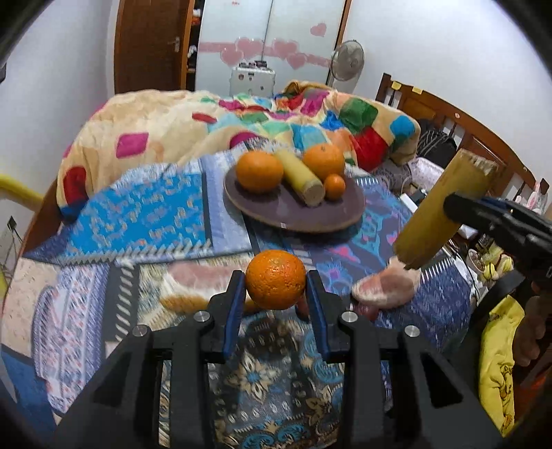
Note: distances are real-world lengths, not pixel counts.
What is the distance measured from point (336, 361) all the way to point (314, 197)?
222mm

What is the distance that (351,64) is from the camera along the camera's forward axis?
4.467ft

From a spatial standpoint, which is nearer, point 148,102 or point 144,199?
point 144,199

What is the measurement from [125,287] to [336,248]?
0.226 m

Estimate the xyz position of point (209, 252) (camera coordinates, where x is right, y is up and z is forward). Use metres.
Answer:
(-0.068, -0.030, 0.206)

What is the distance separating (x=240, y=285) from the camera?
0.345 feet

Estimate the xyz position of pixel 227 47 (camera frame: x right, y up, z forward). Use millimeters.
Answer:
(-444, 1586, 1401)

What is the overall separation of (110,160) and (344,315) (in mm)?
595

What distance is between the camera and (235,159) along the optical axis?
0.441m

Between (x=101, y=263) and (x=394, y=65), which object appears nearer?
(x=101, y=263)

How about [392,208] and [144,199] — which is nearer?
[144,199]

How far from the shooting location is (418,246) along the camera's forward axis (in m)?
0.137

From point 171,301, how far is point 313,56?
7.736ft

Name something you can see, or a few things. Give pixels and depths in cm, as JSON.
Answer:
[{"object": "plate", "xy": [293, 207], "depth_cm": 26.9}, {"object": "bed", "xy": [138, 214], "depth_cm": 22.7}, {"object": "held cane segment", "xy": [445, 211], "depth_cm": 10.8}, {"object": "orange", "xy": [276, 280], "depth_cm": 10.8}]

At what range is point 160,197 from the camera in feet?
0.835

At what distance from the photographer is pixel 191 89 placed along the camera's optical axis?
159.3 centimetres

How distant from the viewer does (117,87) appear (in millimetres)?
1574

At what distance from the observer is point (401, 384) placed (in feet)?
0.154
